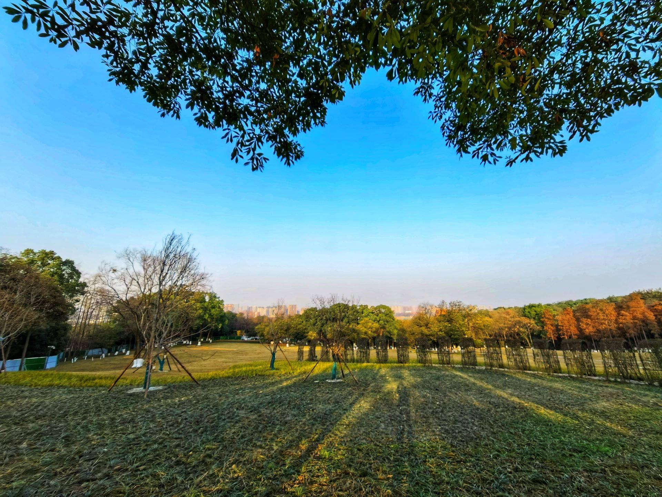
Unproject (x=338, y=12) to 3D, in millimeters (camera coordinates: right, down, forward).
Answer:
(79, -2516, 2746)

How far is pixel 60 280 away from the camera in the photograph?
23281 mm

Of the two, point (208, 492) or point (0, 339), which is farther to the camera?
point (0, 339)

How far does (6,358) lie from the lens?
16047mm

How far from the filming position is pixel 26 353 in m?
18.9

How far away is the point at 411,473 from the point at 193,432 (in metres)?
3.90

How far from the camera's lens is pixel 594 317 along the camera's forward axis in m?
34.8

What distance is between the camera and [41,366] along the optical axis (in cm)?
1830

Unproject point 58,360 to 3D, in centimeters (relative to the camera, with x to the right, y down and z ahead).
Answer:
(-2288, 936, 2159)

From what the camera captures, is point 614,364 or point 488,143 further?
point 614,364

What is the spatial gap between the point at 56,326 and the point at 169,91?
28.0 m

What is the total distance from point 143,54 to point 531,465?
7.52m

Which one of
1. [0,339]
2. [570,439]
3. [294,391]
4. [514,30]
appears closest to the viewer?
[514,30]

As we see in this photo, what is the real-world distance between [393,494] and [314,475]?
1011 millimetres

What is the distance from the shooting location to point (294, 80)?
148 inches

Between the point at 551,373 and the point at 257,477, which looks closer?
the point at 257,477

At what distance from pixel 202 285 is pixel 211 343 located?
35.9 m

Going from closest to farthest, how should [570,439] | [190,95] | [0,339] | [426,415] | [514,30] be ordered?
[514,30], [190,95], [570,439], [426,415], [0,339]

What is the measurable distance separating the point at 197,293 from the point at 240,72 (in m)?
34.2

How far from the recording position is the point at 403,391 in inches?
367

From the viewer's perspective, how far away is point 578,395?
8.91m

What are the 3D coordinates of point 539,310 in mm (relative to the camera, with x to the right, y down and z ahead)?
(38635, 11408, 47688)

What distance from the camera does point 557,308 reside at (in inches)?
1994
